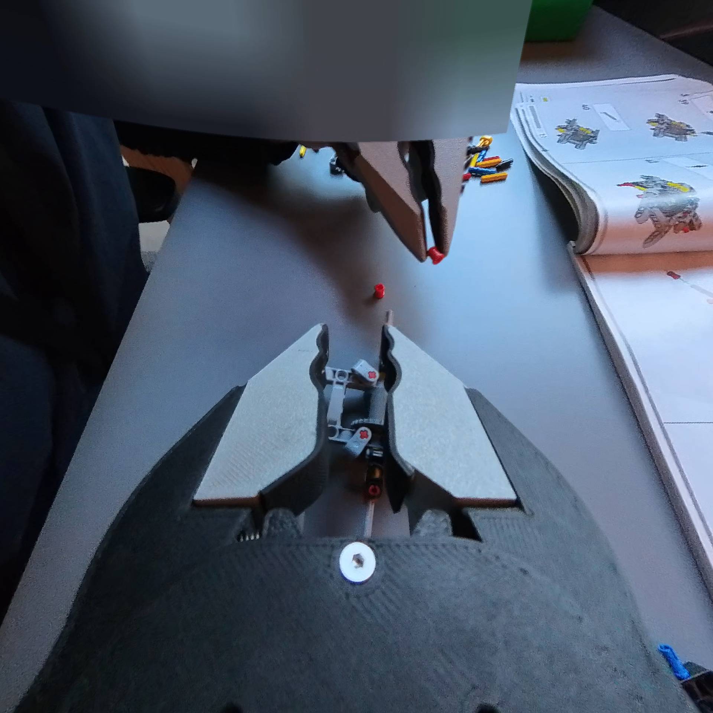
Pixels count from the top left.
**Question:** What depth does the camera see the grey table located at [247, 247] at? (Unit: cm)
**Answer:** 25.3 centimetres.

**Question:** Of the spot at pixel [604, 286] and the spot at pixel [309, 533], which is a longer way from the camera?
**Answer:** The spot at pixel [604, 286].

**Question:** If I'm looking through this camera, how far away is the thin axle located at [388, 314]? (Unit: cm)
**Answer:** 20.1 centimetres.

